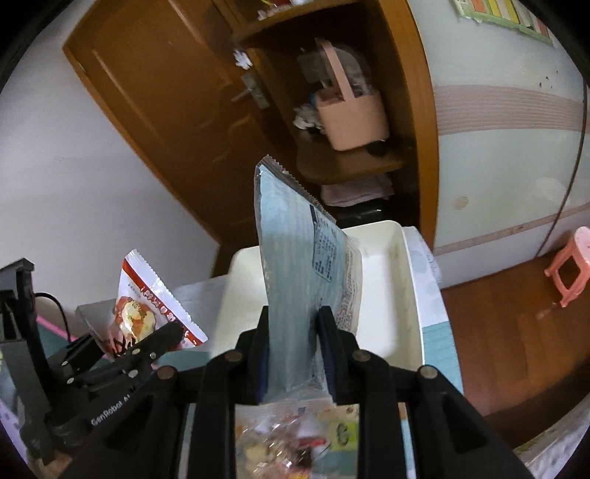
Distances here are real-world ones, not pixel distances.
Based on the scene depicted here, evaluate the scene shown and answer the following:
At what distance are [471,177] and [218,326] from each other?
2.166 feet

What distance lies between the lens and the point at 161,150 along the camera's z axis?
1.010 meters

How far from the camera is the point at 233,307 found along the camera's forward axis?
1.281 feet

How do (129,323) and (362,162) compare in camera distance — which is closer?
(129,323)

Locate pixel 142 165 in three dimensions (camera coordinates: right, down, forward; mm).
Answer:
(-900, -520, 1027)

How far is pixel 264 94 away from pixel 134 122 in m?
0.745

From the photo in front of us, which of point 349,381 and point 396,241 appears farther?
point 396,241

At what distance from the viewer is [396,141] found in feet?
1.626

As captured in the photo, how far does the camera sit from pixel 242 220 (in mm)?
1459

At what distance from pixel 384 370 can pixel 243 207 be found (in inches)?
54.80

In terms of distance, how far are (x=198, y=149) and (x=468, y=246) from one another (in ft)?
4.314

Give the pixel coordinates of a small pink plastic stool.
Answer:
[572,271]

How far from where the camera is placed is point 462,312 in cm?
78.5

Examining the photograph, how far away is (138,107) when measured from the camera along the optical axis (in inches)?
30.48

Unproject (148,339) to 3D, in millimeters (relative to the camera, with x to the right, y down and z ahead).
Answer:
(-104, 61, 127)

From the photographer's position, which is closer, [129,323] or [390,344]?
[129,323]

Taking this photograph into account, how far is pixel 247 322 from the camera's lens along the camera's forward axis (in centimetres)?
41.7

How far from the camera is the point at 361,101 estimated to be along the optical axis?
0.445 m
